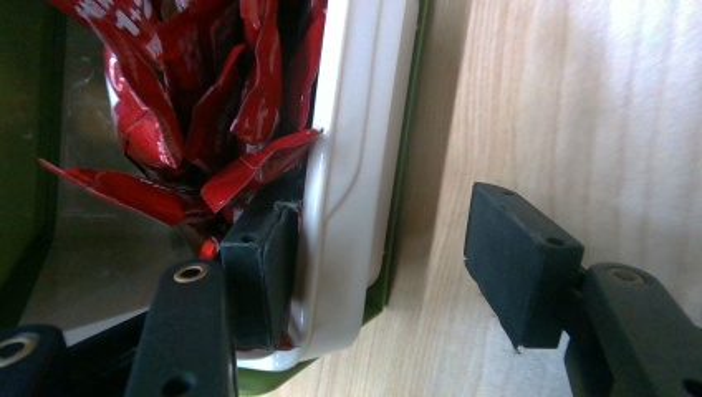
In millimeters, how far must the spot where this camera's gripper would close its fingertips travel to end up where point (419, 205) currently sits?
34

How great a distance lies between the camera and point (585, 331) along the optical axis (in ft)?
0.200

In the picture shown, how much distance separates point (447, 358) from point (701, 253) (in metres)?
0.080

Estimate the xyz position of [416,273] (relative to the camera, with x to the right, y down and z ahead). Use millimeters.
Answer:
(26, 30, 143)

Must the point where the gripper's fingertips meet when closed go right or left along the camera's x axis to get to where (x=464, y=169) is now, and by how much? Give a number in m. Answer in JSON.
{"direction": "right", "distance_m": 0.030}

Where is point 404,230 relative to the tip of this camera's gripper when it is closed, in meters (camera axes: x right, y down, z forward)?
(0.013, 0.006, 0.035)

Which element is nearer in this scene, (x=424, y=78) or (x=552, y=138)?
(x=552, y=138)

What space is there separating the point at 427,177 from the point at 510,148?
3.5 centimetres

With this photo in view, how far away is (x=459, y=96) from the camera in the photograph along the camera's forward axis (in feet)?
0.420

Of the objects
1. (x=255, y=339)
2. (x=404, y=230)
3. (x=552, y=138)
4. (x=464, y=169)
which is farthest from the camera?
(x=404, y=230)

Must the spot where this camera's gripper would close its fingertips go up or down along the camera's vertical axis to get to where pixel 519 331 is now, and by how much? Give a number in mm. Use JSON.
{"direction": "down", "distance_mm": 19}

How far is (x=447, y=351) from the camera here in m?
0.129

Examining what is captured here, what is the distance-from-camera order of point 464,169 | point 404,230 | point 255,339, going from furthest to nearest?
point 404,230, point 464,169, point 255,339

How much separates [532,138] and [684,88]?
0.113ft

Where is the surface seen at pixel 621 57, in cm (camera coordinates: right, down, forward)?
(6.7, -3.5, 8.9)

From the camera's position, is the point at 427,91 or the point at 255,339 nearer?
the point at 255,339

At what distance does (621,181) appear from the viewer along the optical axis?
0.088m

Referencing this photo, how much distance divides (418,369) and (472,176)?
7.9 centimetres

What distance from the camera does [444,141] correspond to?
0.437 ft

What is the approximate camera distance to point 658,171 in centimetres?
8.2

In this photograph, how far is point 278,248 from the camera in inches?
2.93

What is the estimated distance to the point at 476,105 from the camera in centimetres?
12.3

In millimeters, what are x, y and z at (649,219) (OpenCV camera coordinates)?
(70, 5, 83)

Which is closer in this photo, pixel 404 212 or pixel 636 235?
pixel 636 235

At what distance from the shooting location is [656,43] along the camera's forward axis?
8.3 centimetres

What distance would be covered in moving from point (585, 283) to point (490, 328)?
5.9 centimetres

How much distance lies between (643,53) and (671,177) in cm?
3.0
